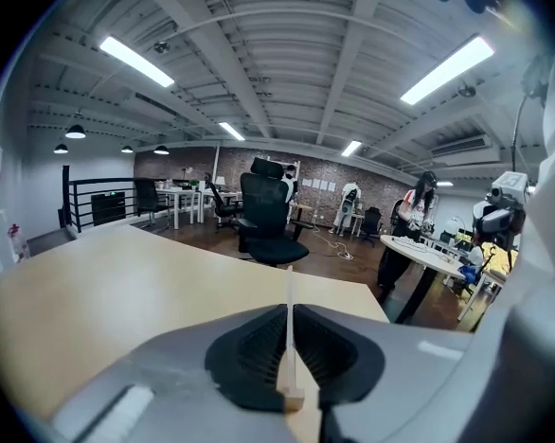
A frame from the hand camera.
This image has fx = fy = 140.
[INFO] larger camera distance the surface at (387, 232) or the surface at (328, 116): the surface at (387, 232)
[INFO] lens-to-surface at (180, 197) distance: 3.59m
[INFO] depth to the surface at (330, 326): 0.07m
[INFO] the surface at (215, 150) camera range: 4.24m
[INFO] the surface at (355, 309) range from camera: 0.25m
